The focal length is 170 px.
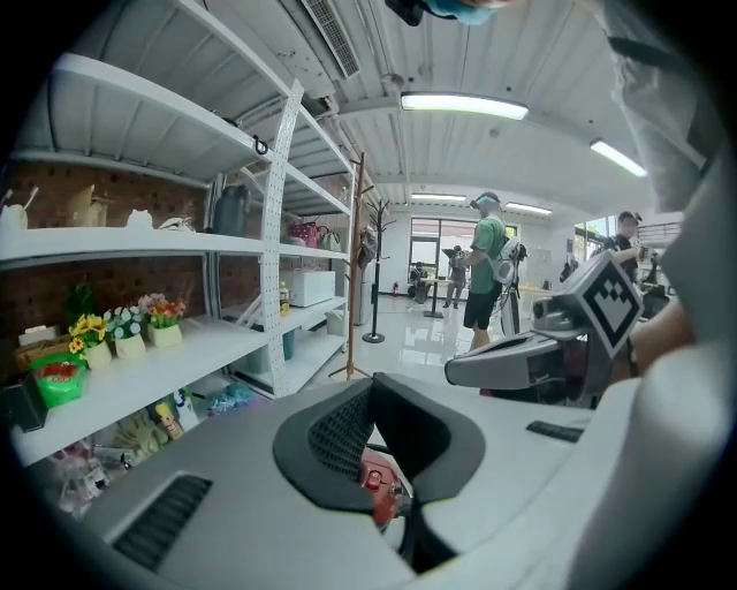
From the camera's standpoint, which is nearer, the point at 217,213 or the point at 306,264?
the point at 217,213

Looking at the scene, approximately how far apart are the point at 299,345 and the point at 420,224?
4.891m

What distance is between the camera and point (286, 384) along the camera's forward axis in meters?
0.883

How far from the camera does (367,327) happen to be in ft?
8.501

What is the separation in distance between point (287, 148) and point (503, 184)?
4104mm

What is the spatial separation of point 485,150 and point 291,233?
311.3cm

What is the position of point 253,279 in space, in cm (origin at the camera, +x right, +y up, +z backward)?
(-101.7, 13.5, -132.8)

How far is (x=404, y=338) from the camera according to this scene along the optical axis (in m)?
2.306

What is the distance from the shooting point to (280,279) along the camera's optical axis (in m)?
1.196

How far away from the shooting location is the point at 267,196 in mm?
641

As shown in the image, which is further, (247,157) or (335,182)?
(335,182)

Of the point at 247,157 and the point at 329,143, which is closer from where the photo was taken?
the point at 247,157

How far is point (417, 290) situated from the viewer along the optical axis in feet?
14.876

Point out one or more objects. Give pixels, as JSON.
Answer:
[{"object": "red vacuum cleaner", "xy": [377, 478]}]

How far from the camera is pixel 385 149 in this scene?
7.737 feet

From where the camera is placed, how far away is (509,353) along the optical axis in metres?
0.117

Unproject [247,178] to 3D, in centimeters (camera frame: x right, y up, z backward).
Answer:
(-64.2, 60.4, -67.8)

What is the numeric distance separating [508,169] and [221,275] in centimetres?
442.2
